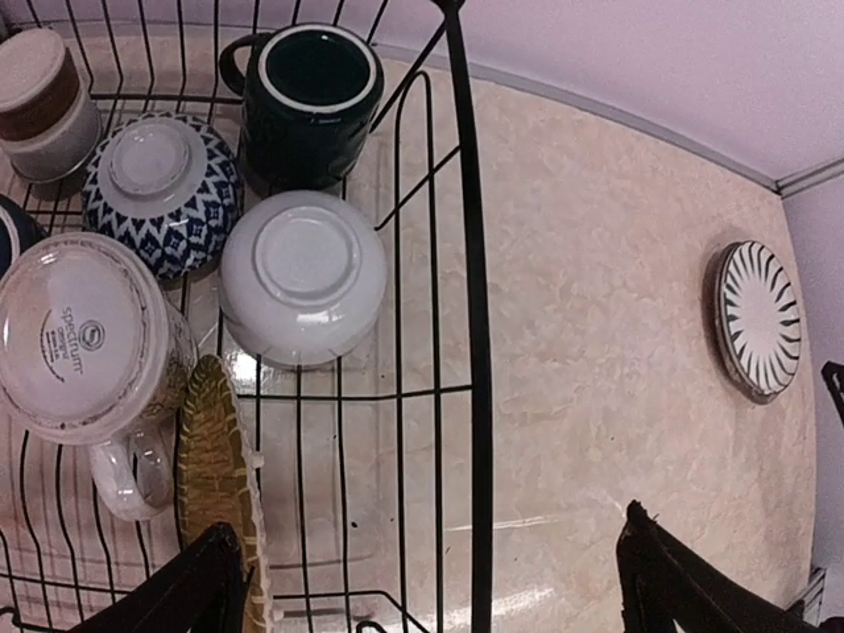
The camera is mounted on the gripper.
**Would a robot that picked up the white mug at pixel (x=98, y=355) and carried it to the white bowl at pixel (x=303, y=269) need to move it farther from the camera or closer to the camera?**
Farther

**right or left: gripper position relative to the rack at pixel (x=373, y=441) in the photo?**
Right

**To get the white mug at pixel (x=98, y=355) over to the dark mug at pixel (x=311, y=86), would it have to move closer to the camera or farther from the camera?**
Farther

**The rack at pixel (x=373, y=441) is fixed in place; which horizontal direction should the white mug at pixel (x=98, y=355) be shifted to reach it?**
Right

